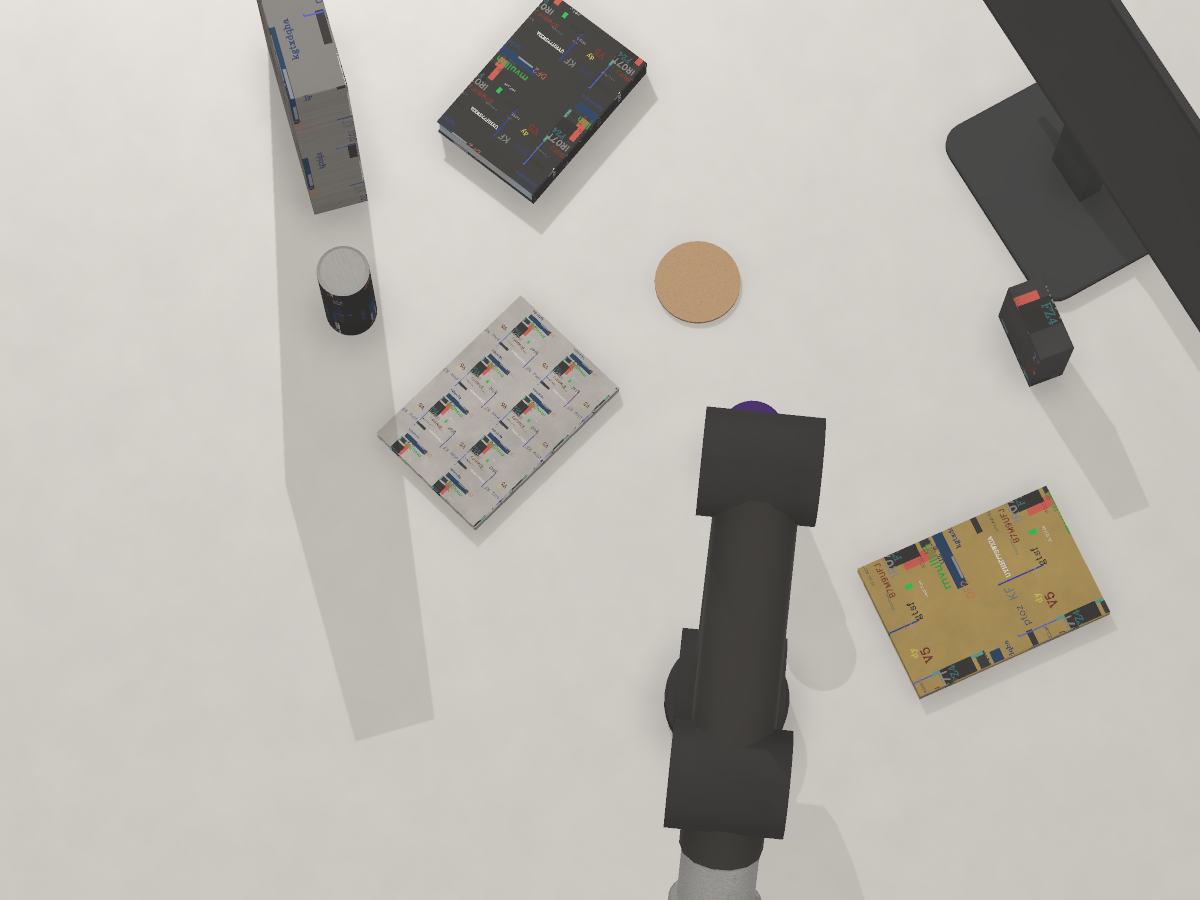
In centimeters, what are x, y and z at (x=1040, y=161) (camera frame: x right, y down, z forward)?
(46.1, -30.2, 352.5)

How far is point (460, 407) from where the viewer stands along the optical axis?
3.44 m

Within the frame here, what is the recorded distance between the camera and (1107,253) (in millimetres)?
3496

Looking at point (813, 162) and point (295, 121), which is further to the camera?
point (813, 162)

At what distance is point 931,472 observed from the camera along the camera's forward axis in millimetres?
3439

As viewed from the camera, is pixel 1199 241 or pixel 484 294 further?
pixel 484 294

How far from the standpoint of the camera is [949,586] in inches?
133.68

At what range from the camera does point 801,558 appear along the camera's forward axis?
3413mm

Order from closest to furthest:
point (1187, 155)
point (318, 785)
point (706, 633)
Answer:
point (706, 633)
point (1187, 155)
point (318, 785)

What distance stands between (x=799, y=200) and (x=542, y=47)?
0.32m

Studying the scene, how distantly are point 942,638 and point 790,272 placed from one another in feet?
1.37

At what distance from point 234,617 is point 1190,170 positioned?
1047 millimetres

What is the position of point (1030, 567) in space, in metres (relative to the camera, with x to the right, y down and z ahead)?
(0.435, 0.119, 3.401)

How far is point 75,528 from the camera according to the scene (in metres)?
3.42

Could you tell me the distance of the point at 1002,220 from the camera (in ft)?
11.50

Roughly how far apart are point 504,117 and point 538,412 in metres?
0.32

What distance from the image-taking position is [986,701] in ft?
11.06
